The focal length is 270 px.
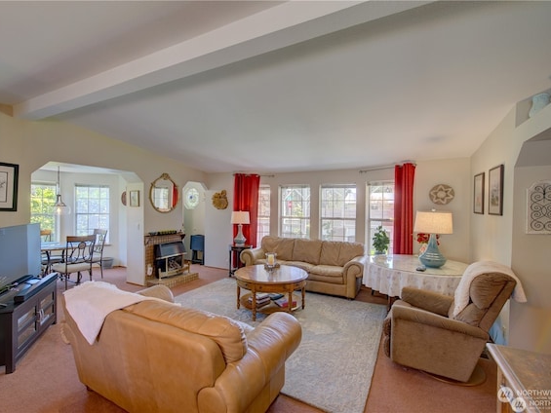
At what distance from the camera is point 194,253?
6.82 m

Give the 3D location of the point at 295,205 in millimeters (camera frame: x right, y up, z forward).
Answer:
(413, 31, 5704)

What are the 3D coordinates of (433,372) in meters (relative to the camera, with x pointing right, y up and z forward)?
(1.29, -1.36, 2.30)

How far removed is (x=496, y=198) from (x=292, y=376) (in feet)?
8.91

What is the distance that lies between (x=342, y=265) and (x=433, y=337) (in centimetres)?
244

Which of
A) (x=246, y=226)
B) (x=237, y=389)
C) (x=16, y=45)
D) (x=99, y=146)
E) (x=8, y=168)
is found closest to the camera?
(x=237, y=389)

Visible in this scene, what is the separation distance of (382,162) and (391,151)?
0.56 meters

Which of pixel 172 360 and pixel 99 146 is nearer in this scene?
pixel 172 360

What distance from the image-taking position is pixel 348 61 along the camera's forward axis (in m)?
2.06

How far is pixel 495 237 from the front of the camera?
9.81 ft

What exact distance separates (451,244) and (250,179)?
374cm

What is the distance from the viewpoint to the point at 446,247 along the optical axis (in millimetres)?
4269

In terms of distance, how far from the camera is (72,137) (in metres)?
3.63

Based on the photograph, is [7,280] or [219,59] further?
[7,280]

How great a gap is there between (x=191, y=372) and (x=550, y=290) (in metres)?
2.96

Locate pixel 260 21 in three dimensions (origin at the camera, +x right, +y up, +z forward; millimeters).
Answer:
(-87, 1048, 1539)

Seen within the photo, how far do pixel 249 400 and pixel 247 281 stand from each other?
2031mm

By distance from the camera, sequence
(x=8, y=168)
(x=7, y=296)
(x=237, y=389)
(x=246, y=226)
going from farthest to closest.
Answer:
(x=246, y=226)
(x=8, y=168)
(x=7, y=296)
(x=237, y=389)

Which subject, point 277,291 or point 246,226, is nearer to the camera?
point 277,291

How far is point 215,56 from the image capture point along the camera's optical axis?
1.76 meters

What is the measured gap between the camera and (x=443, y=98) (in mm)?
2517

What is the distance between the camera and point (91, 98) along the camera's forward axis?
2.43 meters

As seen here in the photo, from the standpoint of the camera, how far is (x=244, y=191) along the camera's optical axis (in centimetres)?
586
